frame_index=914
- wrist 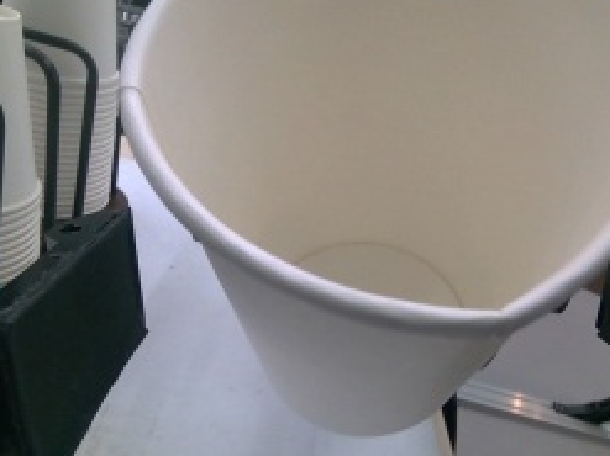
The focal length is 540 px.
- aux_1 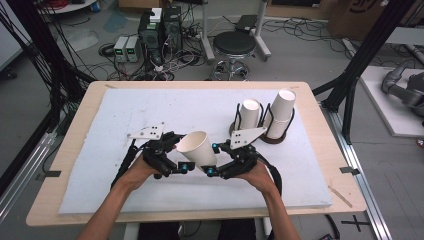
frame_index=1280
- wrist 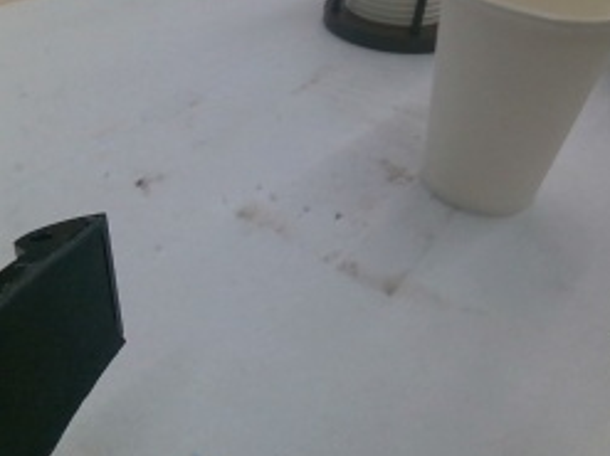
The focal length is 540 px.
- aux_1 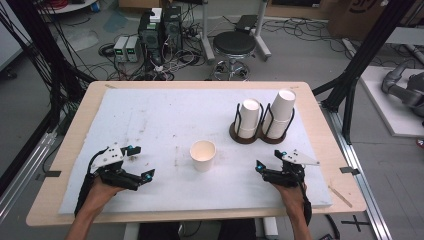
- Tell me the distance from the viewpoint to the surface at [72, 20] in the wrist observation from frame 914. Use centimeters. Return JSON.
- {"value_cm": 31.2}
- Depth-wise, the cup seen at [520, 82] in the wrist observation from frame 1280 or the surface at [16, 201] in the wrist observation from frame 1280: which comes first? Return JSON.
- {"value": "cup seen at [520, 82] in the wrist observation from frame 1280"}
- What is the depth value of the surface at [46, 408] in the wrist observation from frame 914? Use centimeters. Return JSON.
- {"value_cm": 7.0}
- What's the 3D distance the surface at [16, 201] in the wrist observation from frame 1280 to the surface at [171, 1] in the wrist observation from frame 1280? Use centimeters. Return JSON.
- {"value_cm": 25.4}
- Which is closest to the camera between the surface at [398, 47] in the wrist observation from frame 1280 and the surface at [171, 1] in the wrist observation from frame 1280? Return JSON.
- {"value": "surface at [398, 47] in the wrist observation from frame 1280"}
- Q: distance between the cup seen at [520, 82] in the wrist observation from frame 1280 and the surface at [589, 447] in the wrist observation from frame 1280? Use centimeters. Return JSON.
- {"value_cm": 12.0}
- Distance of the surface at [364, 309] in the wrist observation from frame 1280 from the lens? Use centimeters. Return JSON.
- {"value_cm": 18.7}
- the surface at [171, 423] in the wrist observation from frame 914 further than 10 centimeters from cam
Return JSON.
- {"value": true}
